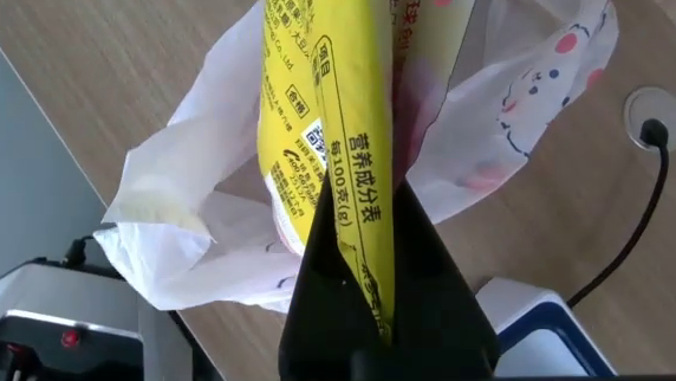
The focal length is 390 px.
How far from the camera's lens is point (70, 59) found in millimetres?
246

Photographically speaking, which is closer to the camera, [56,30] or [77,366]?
[56,30]

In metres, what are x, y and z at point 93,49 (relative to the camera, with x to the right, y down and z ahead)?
(-0.163, -0.095, 0.249)

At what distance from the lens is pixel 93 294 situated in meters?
0.745

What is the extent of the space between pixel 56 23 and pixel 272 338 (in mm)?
249

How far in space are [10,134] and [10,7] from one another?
726 millimetres

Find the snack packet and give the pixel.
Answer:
(327, 123)

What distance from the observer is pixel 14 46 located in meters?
0.240

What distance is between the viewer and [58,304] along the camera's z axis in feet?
2.418

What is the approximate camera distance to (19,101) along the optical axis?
2.603ft

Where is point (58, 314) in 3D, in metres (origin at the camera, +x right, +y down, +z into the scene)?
(-0.546, 0.242, 0.736)

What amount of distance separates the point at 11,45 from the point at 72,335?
27.32 inches

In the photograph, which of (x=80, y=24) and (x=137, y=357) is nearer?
(x=80, y=24)

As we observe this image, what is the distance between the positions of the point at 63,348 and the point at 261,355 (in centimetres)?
73.6

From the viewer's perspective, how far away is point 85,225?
0.792 metres

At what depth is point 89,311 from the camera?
74.2cm

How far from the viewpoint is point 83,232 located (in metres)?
0.790

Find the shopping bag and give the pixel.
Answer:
(205,218)
